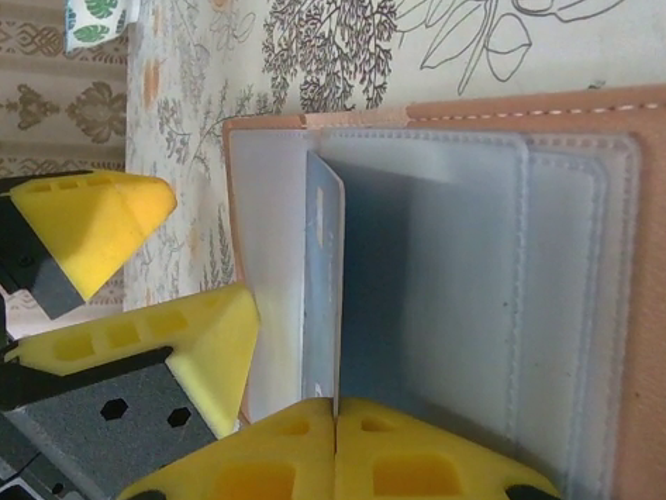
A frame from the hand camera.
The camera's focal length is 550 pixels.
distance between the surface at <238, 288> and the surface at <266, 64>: 7 cm.
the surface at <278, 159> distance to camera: 15 cm.
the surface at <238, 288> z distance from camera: 16 cm.
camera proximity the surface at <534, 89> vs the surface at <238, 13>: The surface at <534, 89>.
